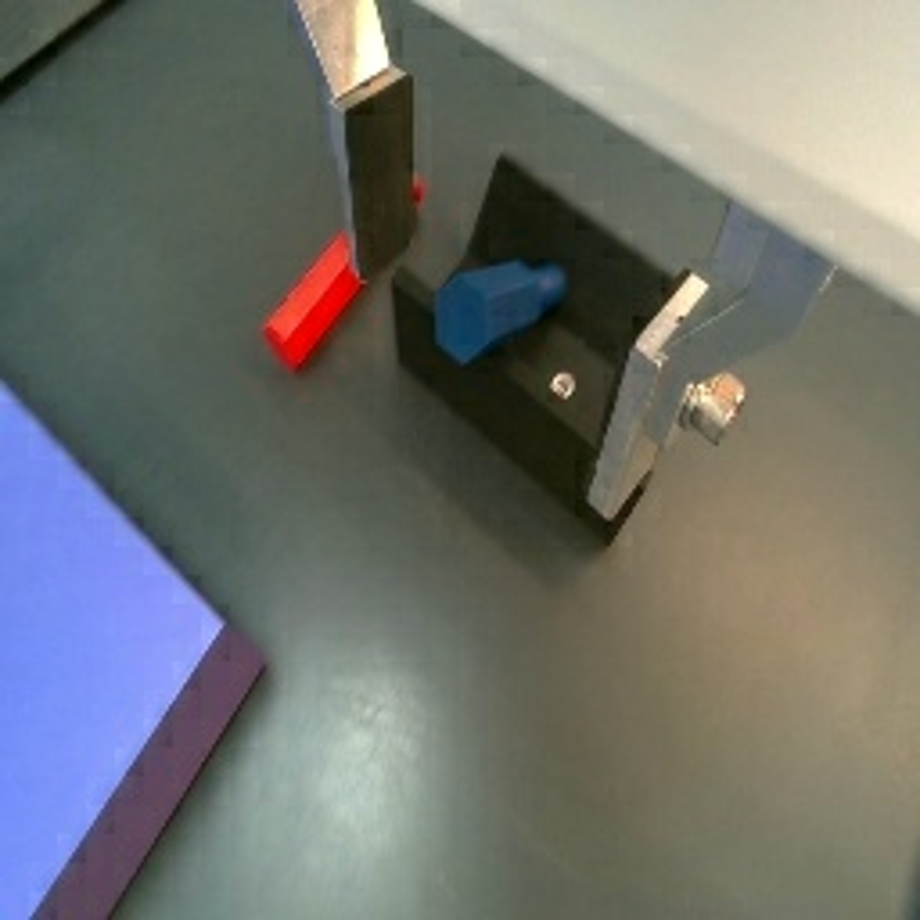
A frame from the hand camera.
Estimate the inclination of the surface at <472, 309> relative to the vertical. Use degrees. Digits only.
38
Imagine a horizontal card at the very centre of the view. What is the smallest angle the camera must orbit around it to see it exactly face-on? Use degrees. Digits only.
26
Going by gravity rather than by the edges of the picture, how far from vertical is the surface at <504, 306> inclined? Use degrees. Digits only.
21
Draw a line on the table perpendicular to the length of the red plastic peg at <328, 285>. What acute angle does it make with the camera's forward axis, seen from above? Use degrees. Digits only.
53
